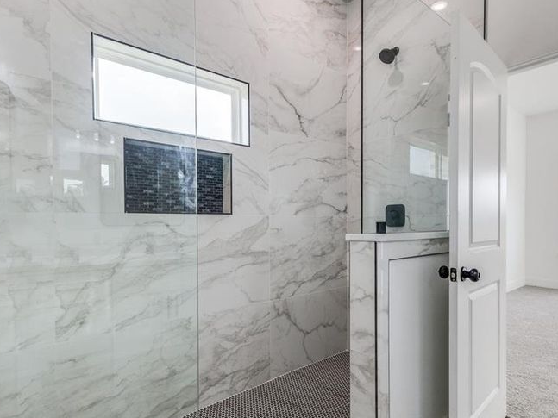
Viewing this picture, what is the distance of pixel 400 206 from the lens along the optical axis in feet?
6.40

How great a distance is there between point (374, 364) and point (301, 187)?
1432mm

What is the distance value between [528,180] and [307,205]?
492cm

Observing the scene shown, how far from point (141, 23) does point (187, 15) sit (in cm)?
27

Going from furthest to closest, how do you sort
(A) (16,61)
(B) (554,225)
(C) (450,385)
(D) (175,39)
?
1. (B) (554,225)
2. (D) (175,39)
3. (A) (16,61)
4. (C) (450,385)

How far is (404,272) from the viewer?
138 cm

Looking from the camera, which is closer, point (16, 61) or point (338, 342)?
point (16, 61)

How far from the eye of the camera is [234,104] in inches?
85.4

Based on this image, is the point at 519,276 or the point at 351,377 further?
the point at 519,276

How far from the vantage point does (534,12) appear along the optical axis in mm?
1795

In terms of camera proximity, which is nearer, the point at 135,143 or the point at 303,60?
the point at 135,143

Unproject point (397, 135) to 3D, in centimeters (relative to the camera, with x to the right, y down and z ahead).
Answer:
(74, -45, 205)

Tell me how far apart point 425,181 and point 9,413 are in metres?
2.28

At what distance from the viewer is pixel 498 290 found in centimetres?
165

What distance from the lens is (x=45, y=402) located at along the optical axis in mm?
1511

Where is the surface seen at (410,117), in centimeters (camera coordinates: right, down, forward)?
(80, -55, 200)

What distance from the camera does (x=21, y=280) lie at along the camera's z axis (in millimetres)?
1507

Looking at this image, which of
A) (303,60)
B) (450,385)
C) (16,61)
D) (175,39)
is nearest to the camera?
(450,385)

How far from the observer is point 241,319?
2.13 m

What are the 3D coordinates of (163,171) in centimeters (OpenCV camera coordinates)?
(-60, -19, 185)

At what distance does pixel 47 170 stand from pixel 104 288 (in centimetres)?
59

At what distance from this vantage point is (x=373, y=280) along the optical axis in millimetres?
1313

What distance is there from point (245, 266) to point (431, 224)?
117cm
